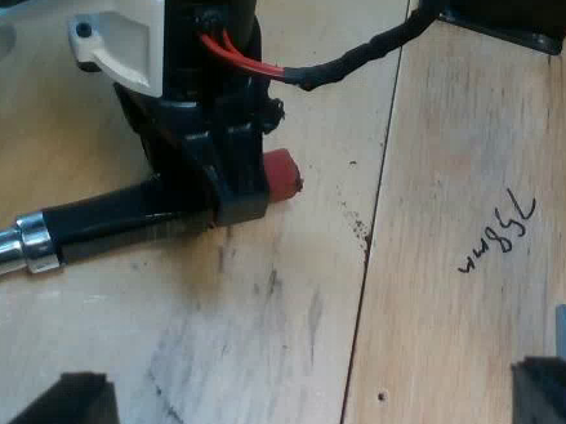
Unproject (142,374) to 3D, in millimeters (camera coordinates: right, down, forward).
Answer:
(-60, 69, 332)

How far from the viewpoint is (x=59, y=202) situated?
369 millimetres

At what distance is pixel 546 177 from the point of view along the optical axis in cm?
43.8

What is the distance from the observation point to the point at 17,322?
334 mm

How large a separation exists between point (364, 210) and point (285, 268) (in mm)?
56

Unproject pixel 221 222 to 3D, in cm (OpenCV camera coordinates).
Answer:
(-2.5, 0.4, 31.0)

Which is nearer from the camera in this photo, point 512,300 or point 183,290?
point 183,290

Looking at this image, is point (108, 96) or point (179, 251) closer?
point (179, 251)

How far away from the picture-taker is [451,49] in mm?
479

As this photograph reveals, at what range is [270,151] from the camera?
0.383m

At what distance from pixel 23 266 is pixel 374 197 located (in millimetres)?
176

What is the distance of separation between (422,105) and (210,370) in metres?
0.203

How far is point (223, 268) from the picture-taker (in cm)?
36.7

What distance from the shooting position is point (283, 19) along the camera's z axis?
1.518ft

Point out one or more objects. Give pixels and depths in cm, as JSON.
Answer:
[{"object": "handwritten measurement", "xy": [498, 239], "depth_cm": 40.9}]

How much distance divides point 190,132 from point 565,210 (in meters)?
0.235

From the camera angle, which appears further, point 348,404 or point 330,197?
point 330,197

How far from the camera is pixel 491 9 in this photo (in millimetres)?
482
